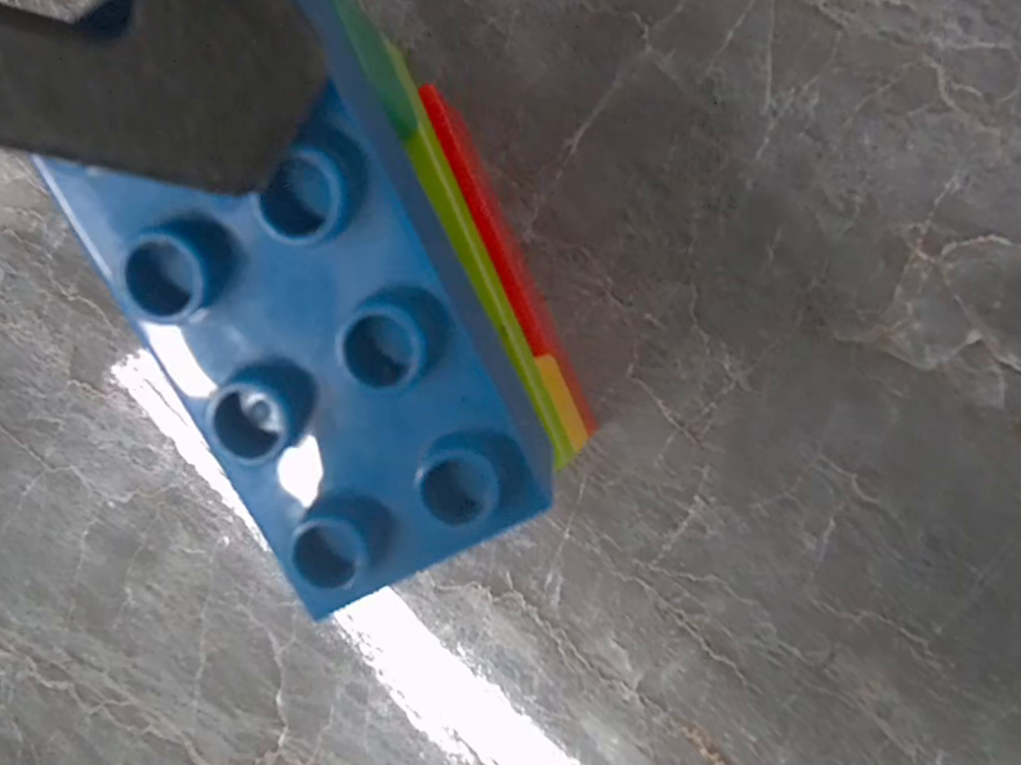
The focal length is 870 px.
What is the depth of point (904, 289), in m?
0.15
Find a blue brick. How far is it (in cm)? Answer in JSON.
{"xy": [299, 300], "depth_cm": 9.0}
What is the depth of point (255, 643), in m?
0.18
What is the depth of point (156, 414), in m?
0.18
